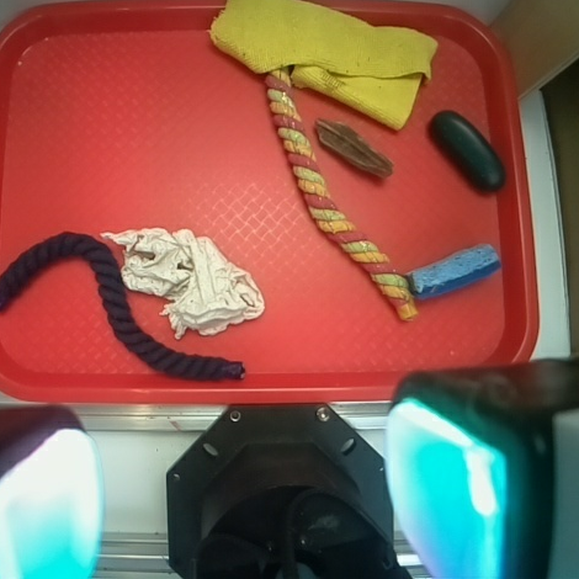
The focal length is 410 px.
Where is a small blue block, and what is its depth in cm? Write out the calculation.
Location: (452, 271)
Endpoints: (448, 257), (461, 288)
Apparent size = sqrt((461 - 448)^2 + (288 - 257)^2) = 34 px
Real size ≈ 2.4 cm
Distance = focal length * real size / apparent size = 410 * 2.4 / 34 = 28.9 cm
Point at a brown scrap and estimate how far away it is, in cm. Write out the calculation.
Location: (354, 149)
Endpoints: (316, 123), (390, 173)
Apparent size = sqrt((390 - 316)^2 + (173 - 123)^2) = 89 px
Real size ≈ 6.4 cm
Distance = focal length * real size / apparent size = 410 * 6.4 / 89 = 29.5 cm
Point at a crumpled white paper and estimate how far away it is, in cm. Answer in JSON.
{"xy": [192, 282], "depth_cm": 26.8}
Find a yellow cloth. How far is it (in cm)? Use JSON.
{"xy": [325, 49], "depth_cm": 28.2}
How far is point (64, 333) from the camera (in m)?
0.281
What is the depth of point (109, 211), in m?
0.286
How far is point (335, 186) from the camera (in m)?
0.290
